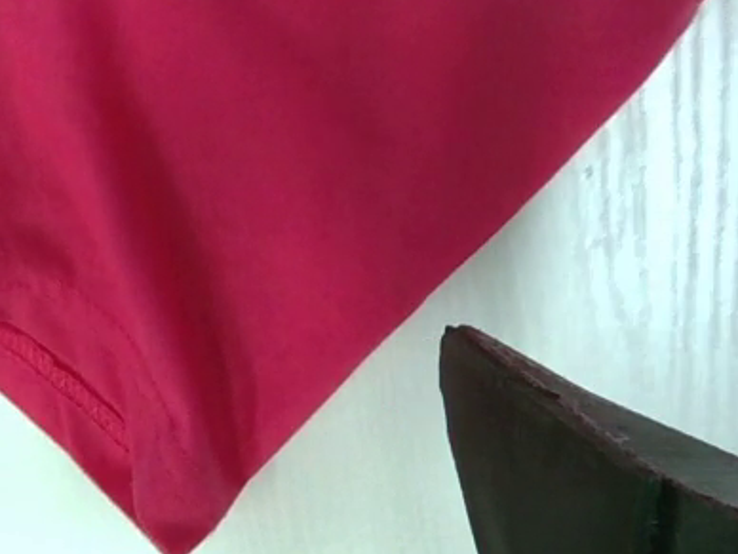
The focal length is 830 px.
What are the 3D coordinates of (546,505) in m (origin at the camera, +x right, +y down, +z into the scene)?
(0.021, 0.028, 0.110)

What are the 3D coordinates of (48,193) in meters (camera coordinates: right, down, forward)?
(-0.082, -0.021, 0.200)

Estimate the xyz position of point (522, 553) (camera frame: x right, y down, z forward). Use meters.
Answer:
(0.020, 0.037, 0.118)

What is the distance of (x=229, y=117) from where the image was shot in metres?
0.190

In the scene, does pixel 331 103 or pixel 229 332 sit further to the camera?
pixel 229 332

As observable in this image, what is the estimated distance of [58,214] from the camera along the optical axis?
0.202 meters

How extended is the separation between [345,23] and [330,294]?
0.064 metres

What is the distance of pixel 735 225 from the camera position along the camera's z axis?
190mm

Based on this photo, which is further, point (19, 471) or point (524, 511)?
point (19, 471)

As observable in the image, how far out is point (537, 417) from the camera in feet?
0.364

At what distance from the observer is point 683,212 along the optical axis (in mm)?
190

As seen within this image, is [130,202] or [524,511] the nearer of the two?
[524,511]

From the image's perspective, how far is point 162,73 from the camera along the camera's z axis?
7.38 inches

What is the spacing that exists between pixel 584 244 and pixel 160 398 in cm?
11.1

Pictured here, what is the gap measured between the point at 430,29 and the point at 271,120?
0.041m

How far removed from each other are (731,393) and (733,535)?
0.458 ft

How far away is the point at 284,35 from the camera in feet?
0.600

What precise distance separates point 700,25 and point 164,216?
123mm

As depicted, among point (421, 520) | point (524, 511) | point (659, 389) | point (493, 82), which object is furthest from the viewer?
point (421, 520)

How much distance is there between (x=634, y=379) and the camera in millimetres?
205

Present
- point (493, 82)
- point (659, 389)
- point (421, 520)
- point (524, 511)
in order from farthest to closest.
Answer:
point (421, 520) > point (659, 389) > point (493, 82) > point (524, 511)

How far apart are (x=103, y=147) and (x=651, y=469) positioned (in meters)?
0.146

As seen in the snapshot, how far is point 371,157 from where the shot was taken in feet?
0.627
